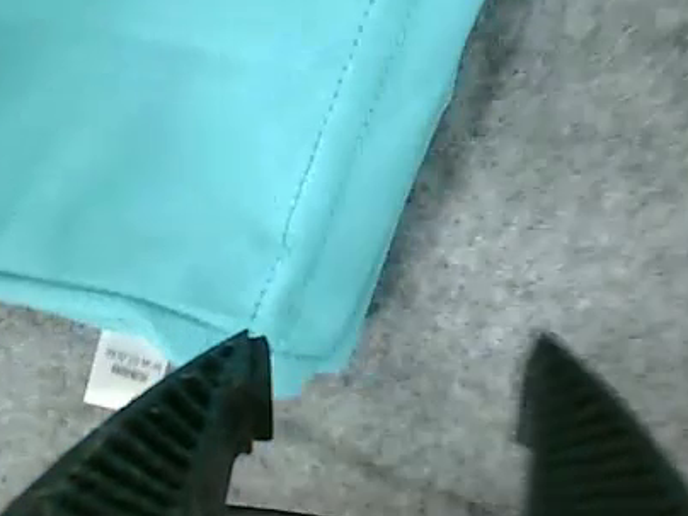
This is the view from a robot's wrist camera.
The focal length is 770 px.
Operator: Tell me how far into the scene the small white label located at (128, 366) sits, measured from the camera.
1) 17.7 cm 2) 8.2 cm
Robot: 1
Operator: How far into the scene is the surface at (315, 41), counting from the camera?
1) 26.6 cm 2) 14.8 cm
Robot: 2
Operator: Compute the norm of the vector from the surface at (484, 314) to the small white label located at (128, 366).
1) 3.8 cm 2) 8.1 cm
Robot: 2
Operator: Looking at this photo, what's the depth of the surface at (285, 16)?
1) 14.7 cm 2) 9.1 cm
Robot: 1
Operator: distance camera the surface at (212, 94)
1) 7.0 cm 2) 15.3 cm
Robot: 2
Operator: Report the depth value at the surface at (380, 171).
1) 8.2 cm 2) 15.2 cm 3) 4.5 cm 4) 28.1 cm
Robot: 2
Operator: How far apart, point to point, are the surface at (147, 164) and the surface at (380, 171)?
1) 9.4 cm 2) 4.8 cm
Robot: 2
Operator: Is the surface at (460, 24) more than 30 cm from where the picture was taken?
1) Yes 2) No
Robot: 2
